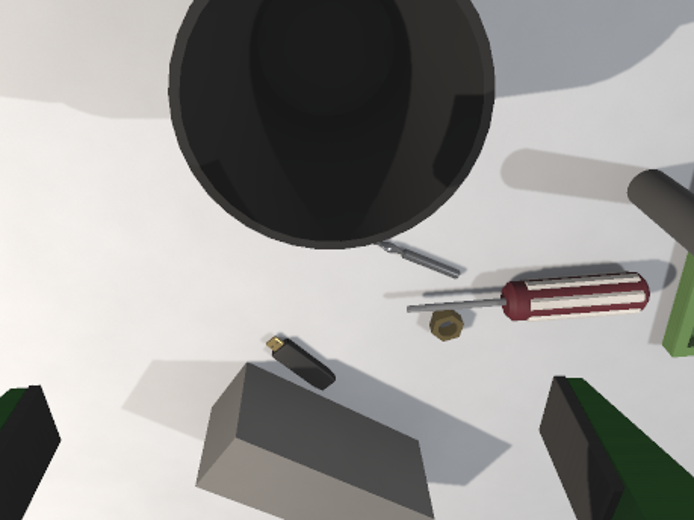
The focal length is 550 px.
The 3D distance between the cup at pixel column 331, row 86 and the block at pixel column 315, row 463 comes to 193 mm.
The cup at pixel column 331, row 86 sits 239 mm from the camera.
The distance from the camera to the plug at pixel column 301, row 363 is 318 mm.
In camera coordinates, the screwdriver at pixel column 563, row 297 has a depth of 286 mm.
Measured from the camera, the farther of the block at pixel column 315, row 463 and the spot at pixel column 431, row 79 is the block at pixel column 315, row 463.
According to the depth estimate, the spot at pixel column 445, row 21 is 161 mm from the camera.
